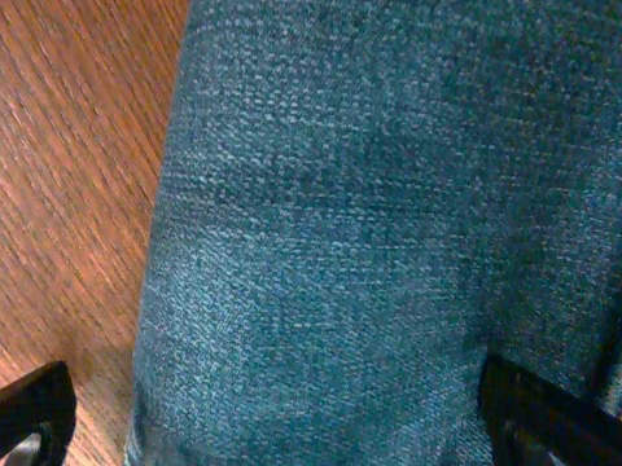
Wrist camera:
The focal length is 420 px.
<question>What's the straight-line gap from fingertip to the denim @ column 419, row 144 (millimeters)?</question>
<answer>60 mm.</answer>
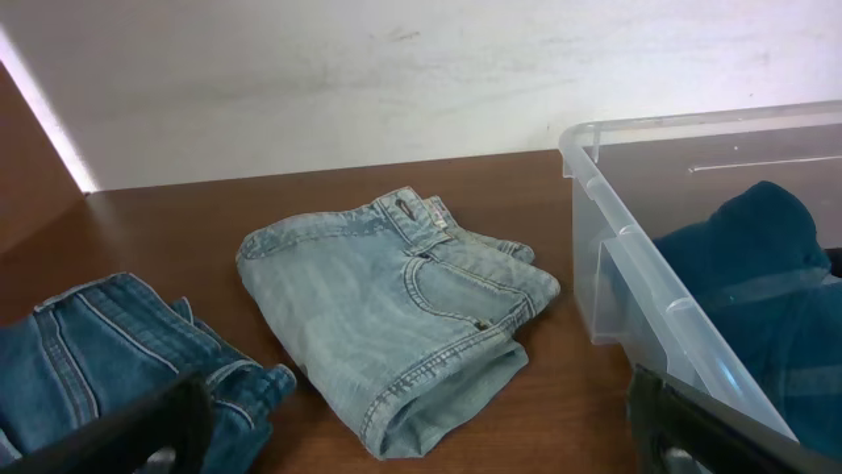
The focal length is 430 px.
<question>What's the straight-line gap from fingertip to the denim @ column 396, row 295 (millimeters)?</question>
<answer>240 mm.</answer>
